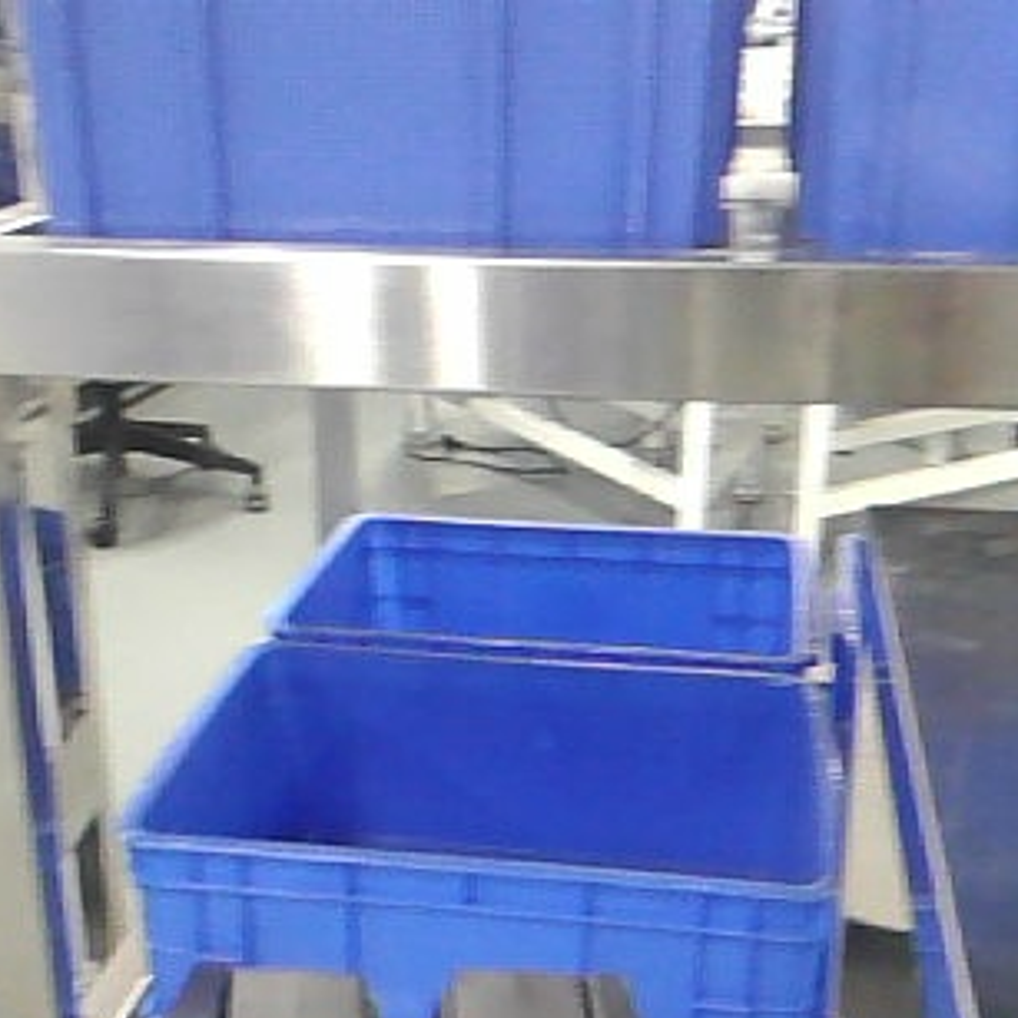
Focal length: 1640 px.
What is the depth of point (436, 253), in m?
0.74
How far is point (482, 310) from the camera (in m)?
0.72
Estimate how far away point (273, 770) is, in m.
1.18
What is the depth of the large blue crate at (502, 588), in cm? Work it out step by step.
Real span ~ 40.0 cm
Edge pixels: (301, 578), (811, 604)
Apparent span = sqrt((811 - 301)**2 + (604 - 578)**2) = 511 px
Depth = focal length * real span / apparent span = 1640 * 40.0 / 511 = 128.4 cm
